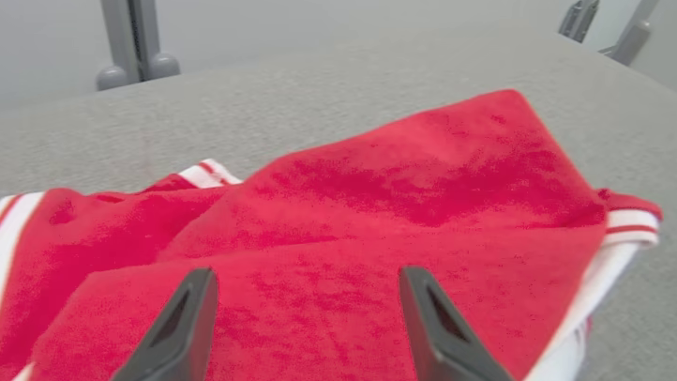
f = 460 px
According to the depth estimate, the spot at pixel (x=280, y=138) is 30.3 cm from the camera.
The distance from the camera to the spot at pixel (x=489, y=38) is 56.6 cm.
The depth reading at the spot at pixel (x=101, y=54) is 58.9 cm.
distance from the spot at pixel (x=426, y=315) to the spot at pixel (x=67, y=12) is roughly 60.1 cm
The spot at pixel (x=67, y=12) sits 53.5 cm from the camera.
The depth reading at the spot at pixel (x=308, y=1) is 73.6 cm.
